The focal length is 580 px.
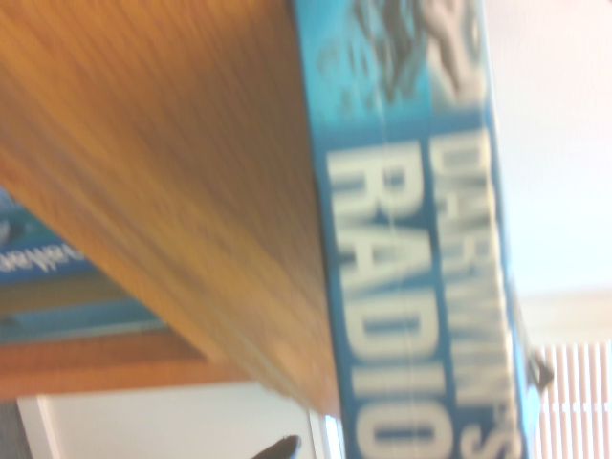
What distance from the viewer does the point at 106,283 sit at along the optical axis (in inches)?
12.67

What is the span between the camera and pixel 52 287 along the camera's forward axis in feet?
1.079

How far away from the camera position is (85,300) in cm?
32.1

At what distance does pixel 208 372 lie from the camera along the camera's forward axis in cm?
28.8

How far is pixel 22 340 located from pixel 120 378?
69 millimetres

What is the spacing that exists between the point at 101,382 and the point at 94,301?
0.044 m

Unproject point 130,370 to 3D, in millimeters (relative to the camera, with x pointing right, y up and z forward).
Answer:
(-90, -74, 296)

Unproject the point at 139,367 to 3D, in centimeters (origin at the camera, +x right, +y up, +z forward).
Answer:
(-8.5, -7.2, 29.4)

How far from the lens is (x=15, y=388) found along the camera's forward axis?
0.312m

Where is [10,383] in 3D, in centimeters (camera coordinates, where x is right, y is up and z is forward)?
(-15.7, -8.5, 31.0)

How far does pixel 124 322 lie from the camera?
31.3cm

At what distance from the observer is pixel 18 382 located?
1.016 ft

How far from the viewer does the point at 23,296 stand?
331mm

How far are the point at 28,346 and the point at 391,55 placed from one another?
302 mm

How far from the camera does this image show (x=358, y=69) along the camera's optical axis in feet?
0.291
